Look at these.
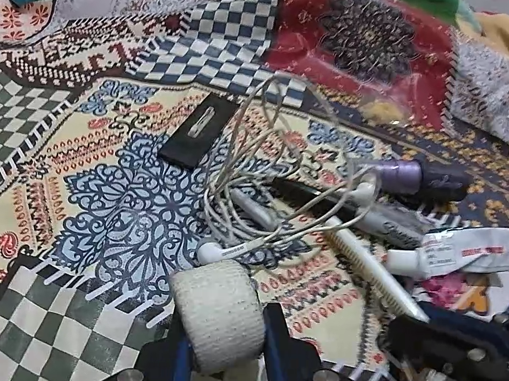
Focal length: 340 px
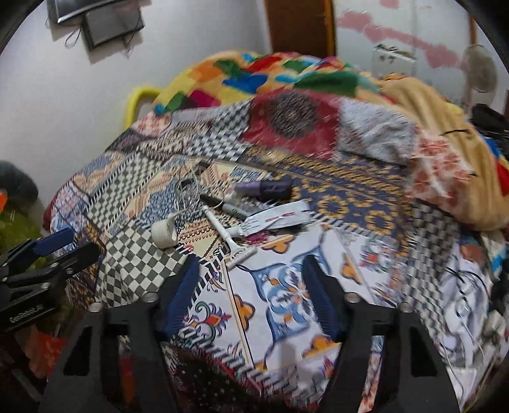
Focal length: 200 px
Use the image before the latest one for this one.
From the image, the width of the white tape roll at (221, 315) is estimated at 2.5 cm.
